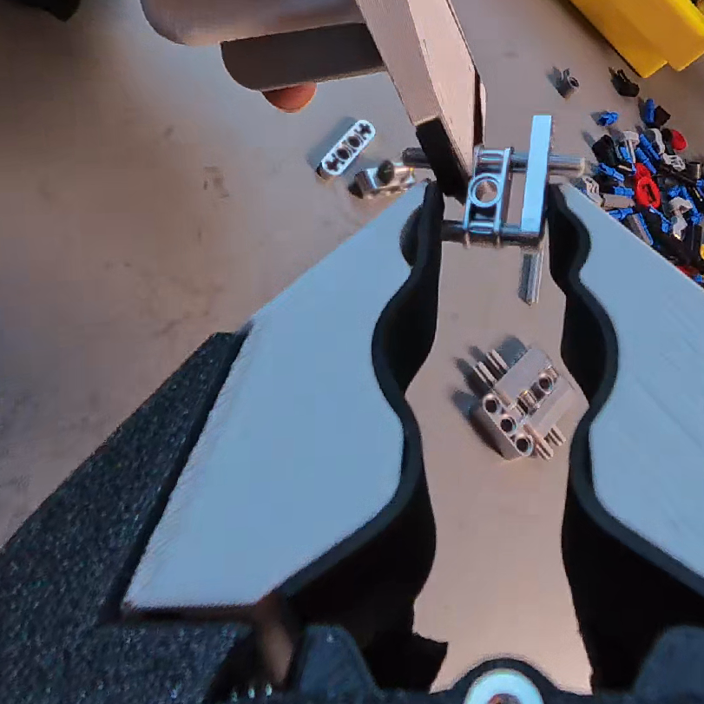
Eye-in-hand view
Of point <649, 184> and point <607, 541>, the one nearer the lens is point <607, 541>.
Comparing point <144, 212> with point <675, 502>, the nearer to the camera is point <675, 502>.
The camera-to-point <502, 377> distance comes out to 23.2 centimetres.
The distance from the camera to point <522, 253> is 26.5 centimetres.
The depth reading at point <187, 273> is 20.9 centimetres.
